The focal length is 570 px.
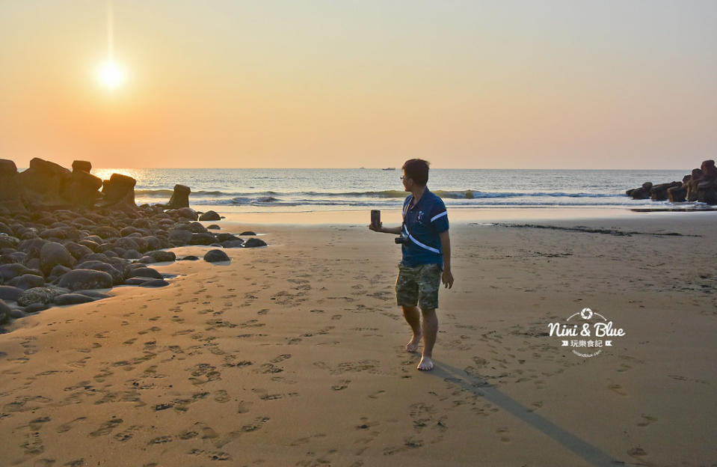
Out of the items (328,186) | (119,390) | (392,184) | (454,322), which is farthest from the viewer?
(392,184)

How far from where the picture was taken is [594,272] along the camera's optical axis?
9.19 metres

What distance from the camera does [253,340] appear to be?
546cm

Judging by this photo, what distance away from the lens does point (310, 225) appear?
19125 millimetres

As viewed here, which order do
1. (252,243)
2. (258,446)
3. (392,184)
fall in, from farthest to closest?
(392,184)
(252,243)
(258,446)

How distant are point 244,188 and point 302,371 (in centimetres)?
5413

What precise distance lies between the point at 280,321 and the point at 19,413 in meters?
2.78

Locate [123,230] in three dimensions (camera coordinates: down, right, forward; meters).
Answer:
(-0.09, -6.01, 14.62)

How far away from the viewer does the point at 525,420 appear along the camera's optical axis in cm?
369

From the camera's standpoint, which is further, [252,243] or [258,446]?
[252,243]

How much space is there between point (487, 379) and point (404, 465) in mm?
1480

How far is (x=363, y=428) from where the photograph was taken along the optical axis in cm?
359

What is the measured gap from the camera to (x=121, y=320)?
6.16m

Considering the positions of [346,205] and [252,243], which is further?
[346,205]

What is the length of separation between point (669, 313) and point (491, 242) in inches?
290

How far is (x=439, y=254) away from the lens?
4781mm

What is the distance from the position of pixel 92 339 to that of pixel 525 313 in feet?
15.0

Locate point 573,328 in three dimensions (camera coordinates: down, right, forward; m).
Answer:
(0.97, 2.19, 5.83)

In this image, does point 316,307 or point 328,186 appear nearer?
point 316,307

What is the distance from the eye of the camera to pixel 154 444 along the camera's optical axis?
3367 mm

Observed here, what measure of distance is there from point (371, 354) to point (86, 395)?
2284 millimetres

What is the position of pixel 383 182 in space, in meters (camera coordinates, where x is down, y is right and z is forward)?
(-6.70, 3.28, 75.81)

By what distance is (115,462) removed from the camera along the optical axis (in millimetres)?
3178
